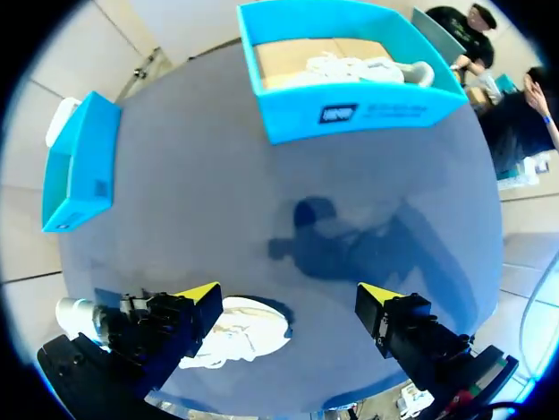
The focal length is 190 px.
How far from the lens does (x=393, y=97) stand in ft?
0.628

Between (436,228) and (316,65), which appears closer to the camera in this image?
(316,65)

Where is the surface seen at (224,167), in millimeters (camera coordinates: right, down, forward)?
(-97, -74, 314)

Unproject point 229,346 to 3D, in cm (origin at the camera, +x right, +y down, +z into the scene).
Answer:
(-7.5, 19.4, 21.3)

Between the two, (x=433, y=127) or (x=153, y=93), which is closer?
(x=433, y=127)

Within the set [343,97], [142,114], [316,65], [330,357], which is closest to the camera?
[343,97]

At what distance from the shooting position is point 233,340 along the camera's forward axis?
8.40 inches

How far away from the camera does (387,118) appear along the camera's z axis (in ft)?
0.857

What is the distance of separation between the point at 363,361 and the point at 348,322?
0.411 ft

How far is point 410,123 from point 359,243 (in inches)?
10.38

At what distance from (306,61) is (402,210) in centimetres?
36.9

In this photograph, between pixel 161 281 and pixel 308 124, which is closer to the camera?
pixel 308 124

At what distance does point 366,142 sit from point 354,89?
0.477ft

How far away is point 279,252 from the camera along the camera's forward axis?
0.983 feet

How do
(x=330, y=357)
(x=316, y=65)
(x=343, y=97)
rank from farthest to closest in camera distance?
(x=330, y=357), (x=316, y=65), (x=343, y=97)

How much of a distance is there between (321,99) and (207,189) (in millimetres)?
233

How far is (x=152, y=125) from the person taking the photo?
1.093 feet

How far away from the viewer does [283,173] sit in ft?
1.007

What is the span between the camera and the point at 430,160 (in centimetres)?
29.3

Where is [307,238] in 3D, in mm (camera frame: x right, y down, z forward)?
(45, 46, 299)

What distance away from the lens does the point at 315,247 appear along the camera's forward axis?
297mm

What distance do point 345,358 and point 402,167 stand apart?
1.306 ft

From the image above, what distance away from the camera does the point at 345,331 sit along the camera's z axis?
0.283 metres
